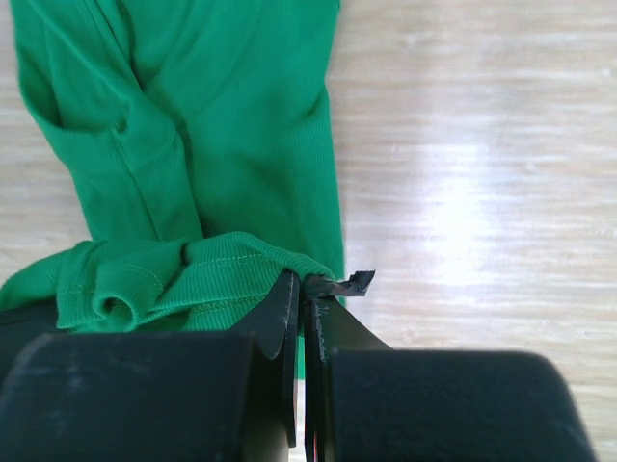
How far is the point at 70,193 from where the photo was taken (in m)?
0.243

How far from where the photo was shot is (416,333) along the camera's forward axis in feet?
0.836

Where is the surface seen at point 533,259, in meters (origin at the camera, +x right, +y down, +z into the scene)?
(0.138, 0.018, 0.231)

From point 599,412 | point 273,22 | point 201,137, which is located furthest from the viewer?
point 599,412

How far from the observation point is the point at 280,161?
212mm

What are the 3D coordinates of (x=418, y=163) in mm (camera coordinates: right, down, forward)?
(63, -39, 219)

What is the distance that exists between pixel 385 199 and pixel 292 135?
0.221ft

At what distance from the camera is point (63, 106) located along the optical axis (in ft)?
0.692

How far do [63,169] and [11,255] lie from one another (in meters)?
0.080

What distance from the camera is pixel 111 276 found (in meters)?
0.144

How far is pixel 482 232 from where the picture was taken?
22.9 cm

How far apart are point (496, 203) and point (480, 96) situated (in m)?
0.062

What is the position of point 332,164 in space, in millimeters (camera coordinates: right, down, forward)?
(13, -38, 215)

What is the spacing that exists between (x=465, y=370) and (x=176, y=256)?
0.139 metres

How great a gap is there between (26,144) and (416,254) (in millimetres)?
255

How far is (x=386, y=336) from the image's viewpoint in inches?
10.13

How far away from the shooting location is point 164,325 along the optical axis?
0.150 metres

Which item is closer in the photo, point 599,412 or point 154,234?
point 154,234

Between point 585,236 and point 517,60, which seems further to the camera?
point 585,236

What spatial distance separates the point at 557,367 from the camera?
25.4cm

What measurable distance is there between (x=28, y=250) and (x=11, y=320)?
128mm

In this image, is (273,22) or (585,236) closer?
(273,22)

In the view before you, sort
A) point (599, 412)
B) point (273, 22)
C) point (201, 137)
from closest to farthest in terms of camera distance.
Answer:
point (273, 22) → point (201, 137) → point (599, 412)
